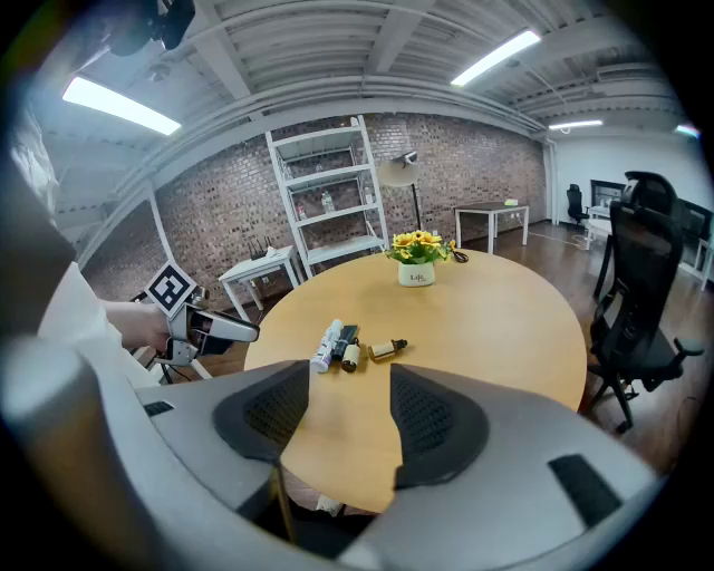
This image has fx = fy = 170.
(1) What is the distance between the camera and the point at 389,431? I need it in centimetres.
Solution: about 19.7 cm
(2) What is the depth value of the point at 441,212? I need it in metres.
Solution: about 2.611 m
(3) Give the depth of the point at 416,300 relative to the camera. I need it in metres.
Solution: about 0.484 m
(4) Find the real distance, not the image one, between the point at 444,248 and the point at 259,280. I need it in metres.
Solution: about 2.624 m
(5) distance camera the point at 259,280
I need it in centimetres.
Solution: about 243.4 cm
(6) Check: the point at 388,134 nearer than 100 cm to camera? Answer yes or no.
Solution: no
